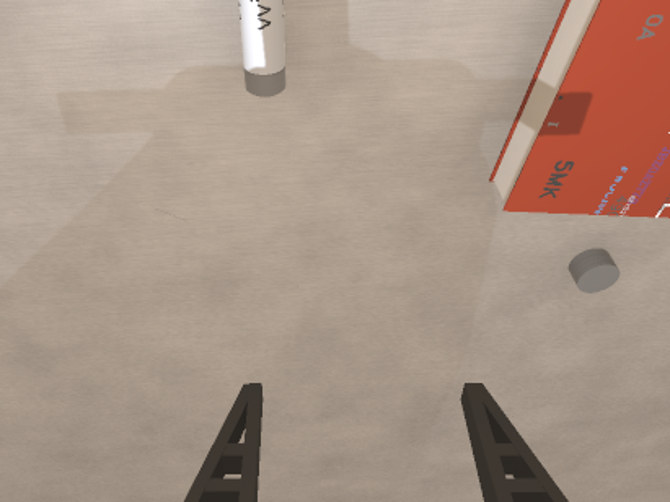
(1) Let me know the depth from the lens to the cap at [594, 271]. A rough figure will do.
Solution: 391 millimetres
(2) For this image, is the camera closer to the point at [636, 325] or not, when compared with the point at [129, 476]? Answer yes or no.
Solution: yes
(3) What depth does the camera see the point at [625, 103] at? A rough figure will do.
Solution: 291 millimetres
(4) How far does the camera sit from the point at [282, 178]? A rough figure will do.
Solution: 328 millimetres
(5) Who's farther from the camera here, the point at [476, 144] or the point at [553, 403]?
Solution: the point at [553, 403]
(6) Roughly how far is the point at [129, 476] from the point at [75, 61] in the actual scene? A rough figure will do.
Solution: 405 millimetres
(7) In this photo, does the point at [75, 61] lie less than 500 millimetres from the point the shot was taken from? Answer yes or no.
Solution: yes
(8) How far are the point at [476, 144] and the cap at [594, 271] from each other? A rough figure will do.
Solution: 126 millimetres
